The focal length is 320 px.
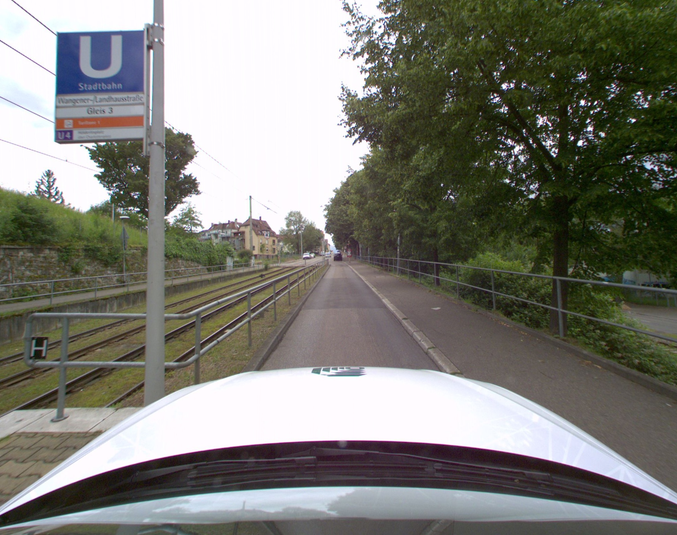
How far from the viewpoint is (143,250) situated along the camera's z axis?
21148 mm

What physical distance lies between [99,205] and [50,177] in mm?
9592

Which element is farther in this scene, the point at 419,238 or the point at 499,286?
the point at 499,286

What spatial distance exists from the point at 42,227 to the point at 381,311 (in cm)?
1524

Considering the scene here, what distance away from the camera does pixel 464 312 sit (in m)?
7.15

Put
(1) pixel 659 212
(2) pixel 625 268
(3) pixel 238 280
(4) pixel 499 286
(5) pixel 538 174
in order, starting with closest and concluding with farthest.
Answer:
(1) pixel 659 212 → (5) pixel 538 174 → (2) pixel 625 268 → (4) pixel 499 286 → (3) pixel 238 280

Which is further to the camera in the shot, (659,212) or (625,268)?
(625,268)

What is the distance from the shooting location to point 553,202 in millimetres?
6417

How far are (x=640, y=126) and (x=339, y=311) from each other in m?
6.39

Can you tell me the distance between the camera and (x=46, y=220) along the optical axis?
45.9 feet

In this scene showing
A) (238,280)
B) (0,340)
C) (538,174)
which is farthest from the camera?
(238,280)

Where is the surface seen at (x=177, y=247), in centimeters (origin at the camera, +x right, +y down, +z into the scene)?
(-1284, -156, 2554)

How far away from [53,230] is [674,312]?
54521mm

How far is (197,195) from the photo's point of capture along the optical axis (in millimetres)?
33170

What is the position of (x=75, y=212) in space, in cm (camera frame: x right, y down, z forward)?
(-1586, -331, 1915)

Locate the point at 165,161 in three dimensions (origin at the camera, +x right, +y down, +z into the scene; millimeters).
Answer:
(-1397, -848, 2544)

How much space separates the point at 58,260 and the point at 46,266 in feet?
2.26

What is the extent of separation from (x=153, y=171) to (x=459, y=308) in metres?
6.90

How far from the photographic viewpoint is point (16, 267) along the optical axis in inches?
500

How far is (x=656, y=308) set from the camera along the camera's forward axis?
39577 mm

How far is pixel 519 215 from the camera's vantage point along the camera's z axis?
287 inches

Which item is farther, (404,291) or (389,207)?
(389,207)

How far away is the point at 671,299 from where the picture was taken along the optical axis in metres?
42.8
